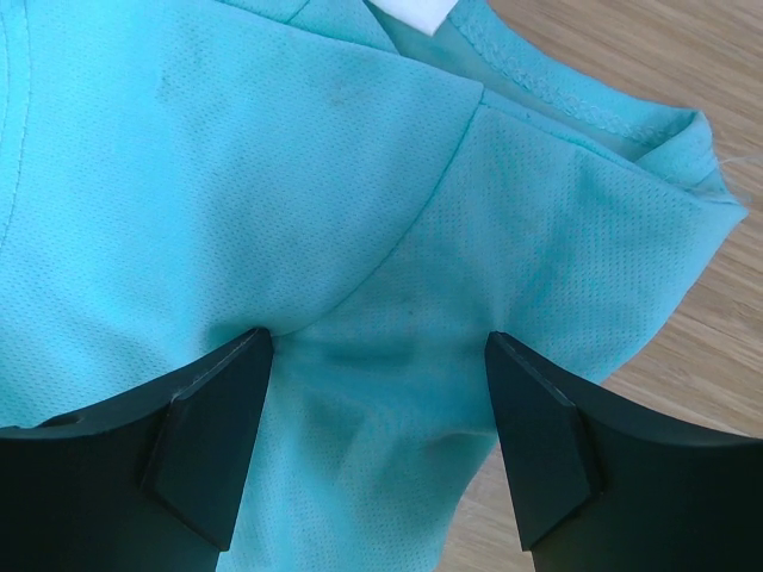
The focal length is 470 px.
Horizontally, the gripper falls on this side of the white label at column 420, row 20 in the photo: left
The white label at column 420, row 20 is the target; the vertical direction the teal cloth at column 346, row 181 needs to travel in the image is up.
